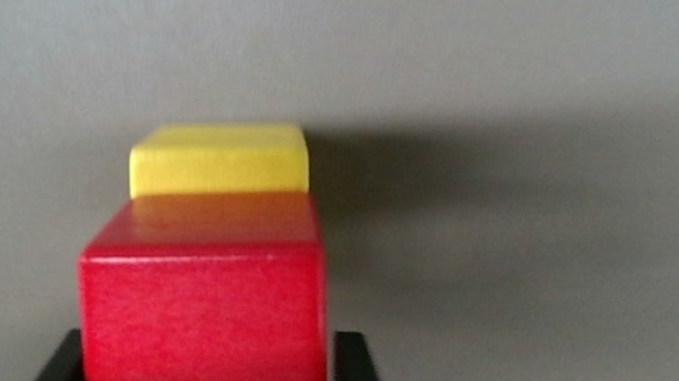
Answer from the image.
The estimated depth of the red cube at (202, 286) from the camera is 12.8 centimeters.
From the wrist cam's viewpoint, getting the tool on the red cube at (202, 286) means going up.
